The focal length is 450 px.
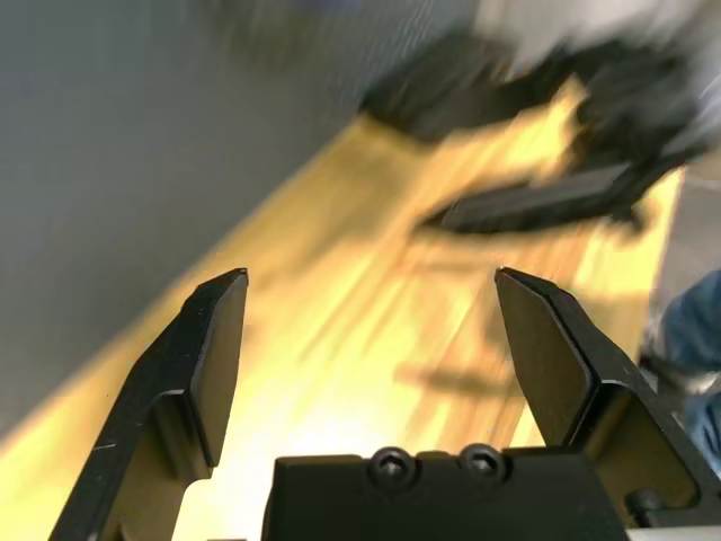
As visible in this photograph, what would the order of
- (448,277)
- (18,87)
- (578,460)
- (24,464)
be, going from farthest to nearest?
(448,277)
(24,464)
(18,87)
(578,460)

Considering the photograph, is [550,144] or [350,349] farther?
[550,144]

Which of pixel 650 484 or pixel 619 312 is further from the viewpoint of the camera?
pixel 619 312

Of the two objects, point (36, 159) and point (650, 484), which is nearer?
point (650, 484)

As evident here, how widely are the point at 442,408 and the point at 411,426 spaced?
0.074ft

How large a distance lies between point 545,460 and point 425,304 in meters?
0.256

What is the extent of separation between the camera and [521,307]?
4.52 inches

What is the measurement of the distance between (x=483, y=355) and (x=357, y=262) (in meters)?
0.113

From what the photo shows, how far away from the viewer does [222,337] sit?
0.101 m

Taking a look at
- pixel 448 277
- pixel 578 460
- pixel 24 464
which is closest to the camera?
pixel 578 460

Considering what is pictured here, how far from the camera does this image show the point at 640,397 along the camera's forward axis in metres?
0.076

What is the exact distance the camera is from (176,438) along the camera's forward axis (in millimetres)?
82

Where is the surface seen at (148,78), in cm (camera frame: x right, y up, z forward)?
(-10.6, 9.8, 22.0)

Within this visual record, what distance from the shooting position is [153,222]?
0.263m

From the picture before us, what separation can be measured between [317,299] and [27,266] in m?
0.167

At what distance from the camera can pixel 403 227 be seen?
14.26 inches

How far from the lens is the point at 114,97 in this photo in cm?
20.9

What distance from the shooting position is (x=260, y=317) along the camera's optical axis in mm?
303

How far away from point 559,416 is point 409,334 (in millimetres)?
210

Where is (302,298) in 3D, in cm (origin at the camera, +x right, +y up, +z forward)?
(-4.1, -1.7, 31.5)

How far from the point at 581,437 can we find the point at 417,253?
10.37 inches

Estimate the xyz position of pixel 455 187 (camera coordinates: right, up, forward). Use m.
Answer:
(0.084, 0.077, 0.394)

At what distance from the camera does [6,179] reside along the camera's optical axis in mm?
183
